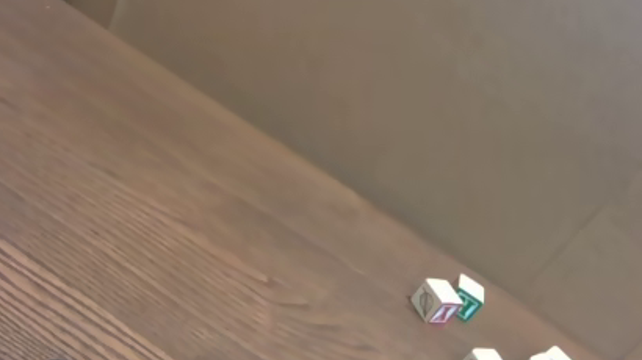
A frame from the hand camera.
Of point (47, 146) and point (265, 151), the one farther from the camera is point (265, 151).
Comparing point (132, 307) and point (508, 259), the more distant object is point (508, 259).
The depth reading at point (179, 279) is 355 mm.
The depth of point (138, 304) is 319 mm.
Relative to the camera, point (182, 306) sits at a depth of 336 mm.
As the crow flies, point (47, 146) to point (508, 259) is 508 mm.
